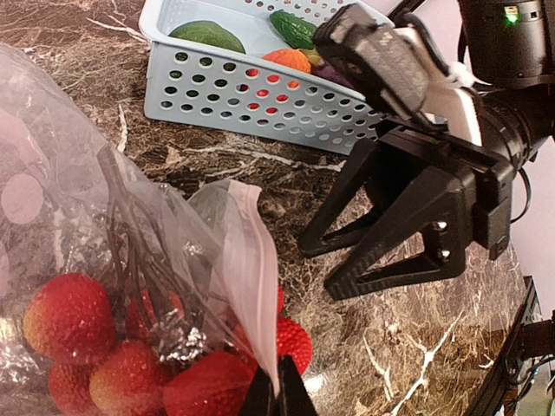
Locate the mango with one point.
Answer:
(286, 59)

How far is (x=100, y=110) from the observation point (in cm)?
18.9

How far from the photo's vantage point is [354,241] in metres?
0.184

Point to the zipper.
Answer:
(250, 277)

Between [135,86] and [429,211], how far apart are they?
224 mm

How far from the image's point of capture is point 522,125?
0.131 m

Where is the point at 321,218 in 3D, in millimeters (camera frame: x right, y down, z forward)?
(29, 6, 170)

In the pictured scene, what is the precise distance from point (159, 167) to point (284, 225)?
0.102 m

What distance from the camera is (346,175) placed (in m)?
0.169

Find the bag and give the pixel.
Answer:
(82,209)

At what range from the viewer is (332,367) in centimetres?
19.9

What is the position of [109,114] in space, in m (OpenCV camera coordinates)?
(-0.119, -0.070, 0.191)

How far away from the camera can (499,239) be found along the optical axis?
0.122 meters

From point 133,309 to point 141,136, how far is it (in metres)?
0.120

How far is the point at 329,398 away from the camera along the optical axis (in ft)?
0.616

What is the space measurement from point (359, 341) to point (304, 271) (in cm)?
7.7

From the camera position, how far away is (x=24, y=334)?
11.2 centimetres

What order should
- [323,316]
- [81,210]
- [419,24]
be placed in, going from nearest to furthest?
[419,24] → [81,210] → [323,316]

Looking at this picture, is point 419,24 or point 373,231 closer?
point 419,24

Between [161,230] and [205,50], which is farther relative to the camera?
[161,230]

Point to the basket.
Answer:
[261, 99]

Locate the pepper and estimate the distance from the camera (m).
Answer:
(293, 30), 0.292 m
